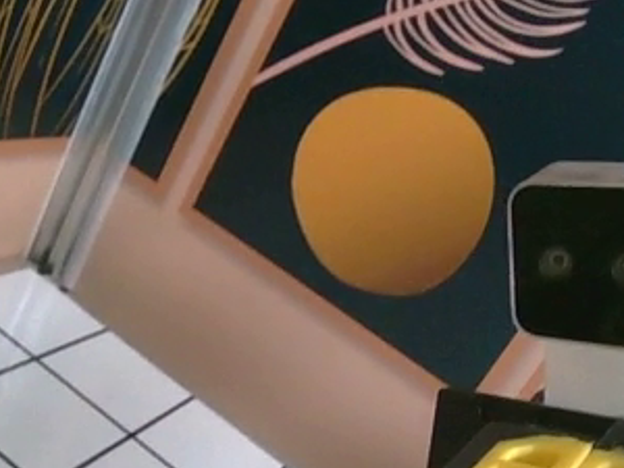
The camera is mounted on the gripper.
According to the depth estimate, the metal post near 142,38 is 29.3in from the camera.
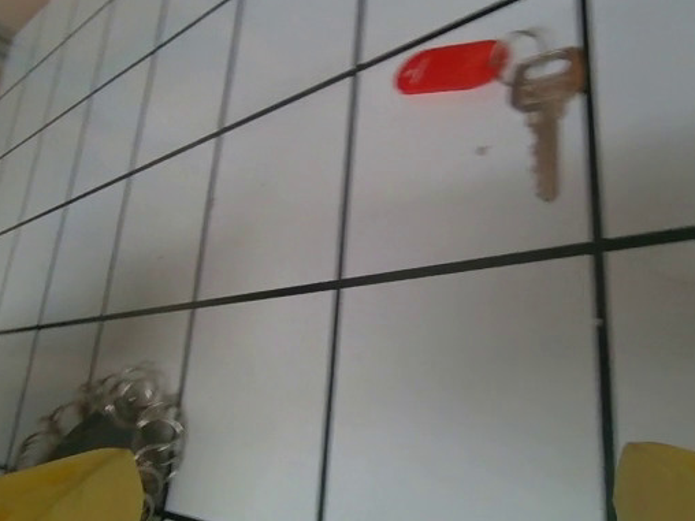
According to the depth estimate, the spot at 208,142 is 12.4in from the camera.
